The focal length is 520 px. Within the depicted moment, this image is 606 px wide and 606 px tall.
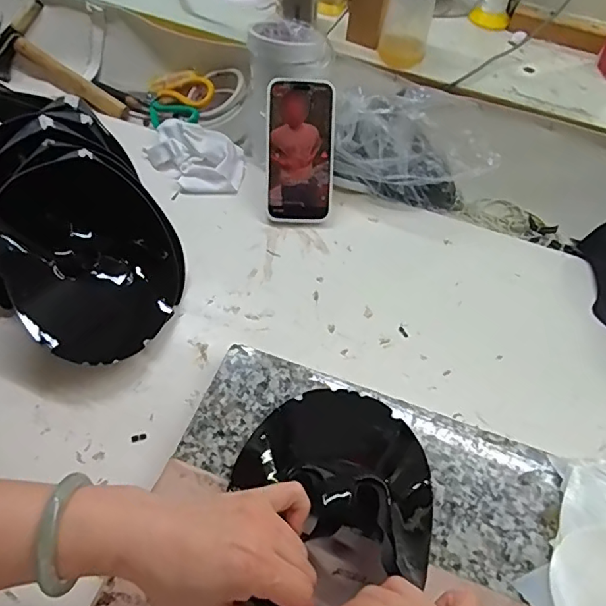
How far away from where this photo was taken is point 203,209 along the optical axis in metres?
0.651

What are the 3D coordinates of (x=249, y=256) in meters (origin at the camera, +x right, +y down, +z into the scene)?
(-0.063, -0.055, 0.609)

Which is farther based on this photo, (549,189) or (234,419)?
(549,189)

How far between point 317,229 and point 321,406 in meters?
0.252

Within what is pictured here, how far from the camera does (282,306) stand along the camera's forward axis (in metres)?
0.568

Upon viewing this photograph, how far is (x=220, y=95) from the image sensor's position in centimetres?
73.5

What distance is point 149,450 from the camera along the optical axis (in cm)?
46.8

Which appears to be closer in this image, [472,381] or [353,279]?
[472,381]

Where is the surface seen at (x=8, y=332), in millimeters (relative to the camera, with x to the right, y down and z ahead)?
(-295, 30, 520)

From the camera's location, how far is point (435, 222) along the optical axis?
66.0cm

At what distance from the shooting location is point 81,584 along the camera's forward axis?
40.0 centimetres

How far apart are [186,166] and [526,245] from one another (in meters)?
0.446

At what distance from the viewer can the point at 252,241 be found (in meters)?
0.624

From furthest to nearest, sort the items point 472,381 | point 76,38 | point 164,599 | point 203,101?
point 76,38 > point 203,101 > point 472,381 > point 164,599

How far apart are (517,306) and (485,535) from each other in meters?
0.269

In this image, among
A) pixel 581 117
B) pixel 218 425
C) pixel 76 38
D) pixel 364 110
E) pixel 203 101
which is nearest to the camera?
pixel 218 425

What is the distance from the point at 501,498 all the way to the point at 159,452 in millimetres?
301

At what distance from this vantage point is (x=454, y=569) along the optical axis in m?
0.402

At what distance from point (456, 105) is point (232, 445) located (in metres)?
0.471

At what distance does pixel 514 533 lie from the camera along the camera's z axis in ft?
1.380

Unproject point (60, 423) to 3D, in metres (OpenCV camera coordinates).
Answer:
(-0.223, 0.111, 0.476)

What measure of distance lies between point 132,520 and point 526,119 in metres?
0.649

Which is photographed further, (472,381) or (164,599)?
(472,381)
